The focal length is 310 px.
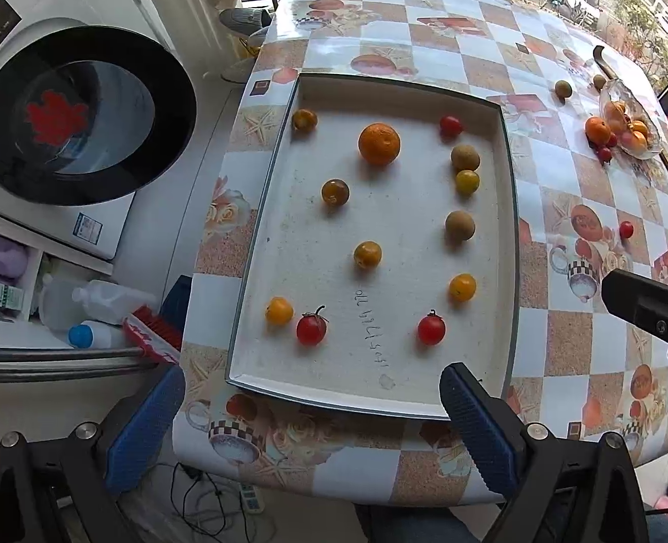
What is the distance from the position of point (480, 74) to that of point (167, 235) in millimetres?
895

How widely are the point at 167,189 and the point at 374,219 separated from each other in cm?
88.7

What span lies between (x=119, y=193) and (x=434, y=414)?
2.731 ft

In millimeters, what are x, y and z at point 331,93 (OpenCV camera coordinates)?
(1, -183, 285)

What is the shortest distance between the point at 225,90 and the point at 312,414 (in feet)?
3.848

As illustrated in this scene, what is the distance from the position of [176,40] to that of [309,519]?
5.260 ft

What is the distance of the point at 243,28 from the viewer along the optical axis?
735 millimetres

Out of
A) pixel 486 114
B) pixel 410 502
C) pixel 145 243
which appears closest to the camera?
pixel 410 502

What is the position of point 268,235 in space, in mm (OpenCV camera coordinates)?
(-55, -31, 262)

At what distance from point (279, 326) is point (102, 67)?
0.526 m

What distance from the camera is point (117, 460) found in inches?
2.07

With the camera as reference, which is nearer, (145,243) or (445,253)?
(445,253)

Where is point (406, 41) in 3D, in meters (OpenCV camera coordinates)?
(0.099, -0.297, 0.319)

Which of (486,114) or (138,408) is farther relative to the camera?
(486,114)

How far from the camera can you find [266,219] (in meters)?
0.253

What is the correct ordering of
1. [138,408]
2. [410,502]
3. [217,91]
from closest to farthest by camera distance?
[138,408], [410,502], [217,91]

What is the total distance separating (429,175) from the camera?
269mm

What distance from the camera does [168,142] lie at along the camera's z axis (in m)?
0.567

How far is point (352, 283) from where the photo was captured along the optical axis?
249mm

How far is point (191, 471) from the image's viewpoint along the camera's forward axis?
0.693 m

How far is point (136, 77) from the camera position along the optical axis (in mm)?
392

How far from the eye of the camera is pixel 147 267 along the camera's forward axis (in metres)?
0.838

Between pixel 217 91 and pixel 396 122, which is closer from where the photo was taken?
pixel 396 122
